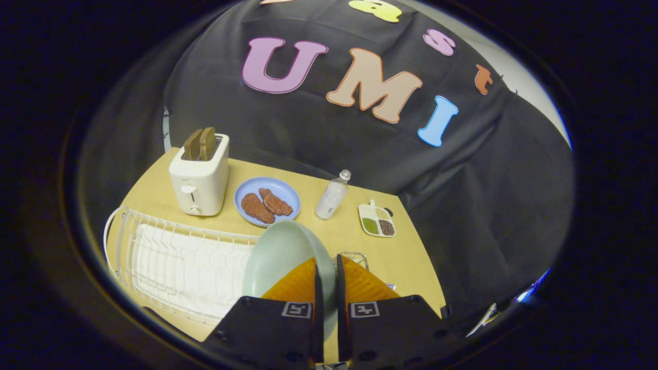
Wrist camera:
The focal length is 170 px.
camera depth of the blue plate at (280, 188): 55.7 centimeters
distance between the spot at pixel (347, 176) and the pale green plate at (281, 253): 30.5 centimeters
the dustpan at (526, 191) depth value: not in this picture
wooden table in frame: yes
the spot at pixel (256, 114) distance to camera: 57.5 centimeters
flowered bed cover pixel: not visible
white toaster (x, y): (199, 177)
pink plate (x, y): pink plate not found
